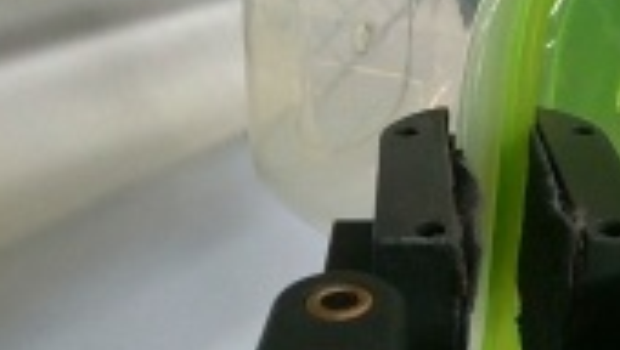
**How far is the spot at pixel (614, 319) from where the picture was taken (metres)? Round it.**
0.07 metres

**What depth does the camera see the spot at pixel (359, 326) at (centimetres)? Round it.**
7 centimetres

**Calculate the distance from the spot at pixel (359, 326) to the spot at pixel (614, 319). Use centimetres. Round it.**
3 centimetres

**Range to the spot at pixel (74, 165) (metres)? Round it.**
0.37 metres

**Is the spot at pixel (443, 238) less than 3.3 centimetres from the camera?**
no

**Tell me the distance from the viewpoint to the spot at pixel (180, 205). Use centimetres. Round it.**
40 centimetres

